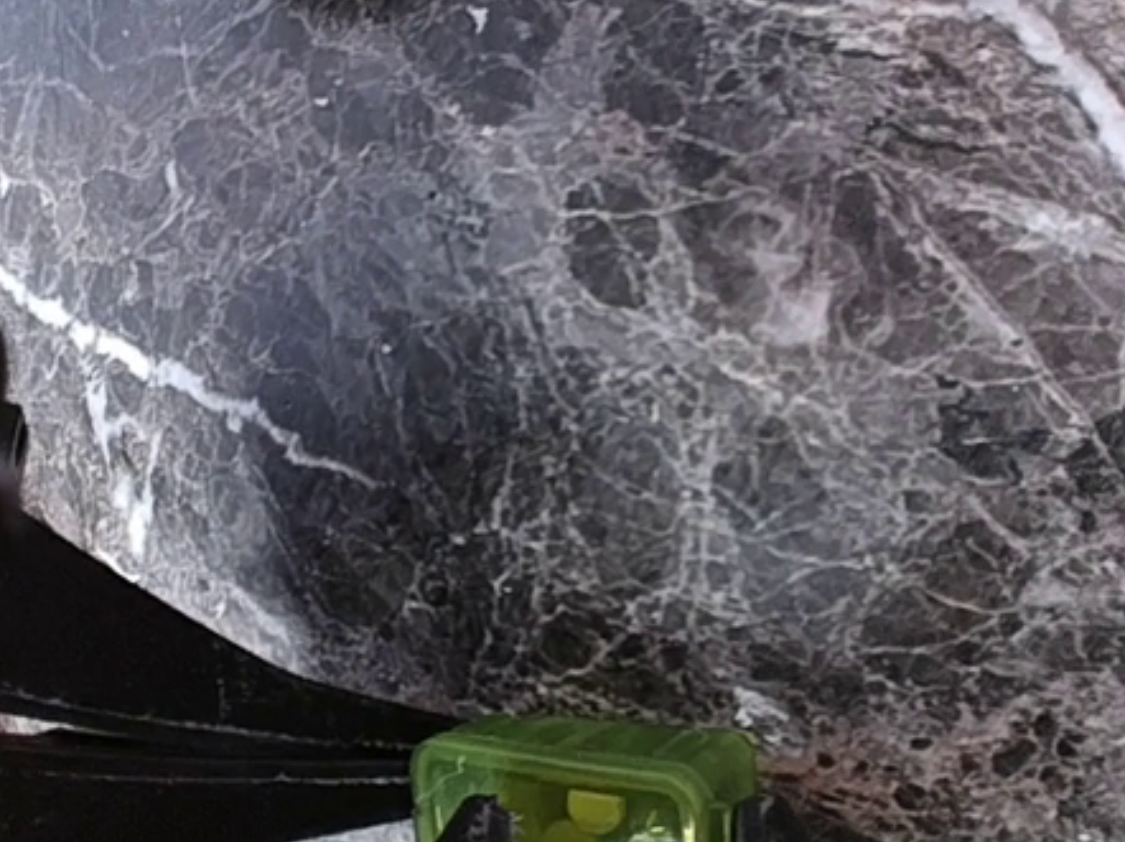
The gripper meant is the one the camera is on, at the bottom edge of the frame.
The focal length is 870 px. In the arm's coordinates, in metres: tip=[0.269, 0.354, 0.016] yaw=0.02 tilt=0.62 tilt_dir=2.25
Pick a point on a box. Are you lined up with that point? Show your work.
Box: at (589, 840)
Spot straight below the gripper: (625, 830)
Gap right in the image ≈ 0.000 m
Gap up in the image ≈ 0.003 m
Image right, in the arm's axes = (cos(yaw), sin(yaw)) = (cos(0.02), sin(0.02)) = (1.000, 0.020)
Image up, in the arm's axes = (-sin(yaw), cos(yaw)) = (-0.020, 1.000)
Move = gap right · image right + gap up · image up = 0.000 · (1.000, 0.020) + 0.003 · (-0.020, 1.000) = (0.000, 0.003) m
New position = tip + move = (0.269, 0.354) + (0.000, 0.003) = (0.269, 0.357) m
Distance to move = √(0.000² + 0.003²) = 0.003 m
Lined up (within 0.02 m)? 0.003 < 0.02, so yes
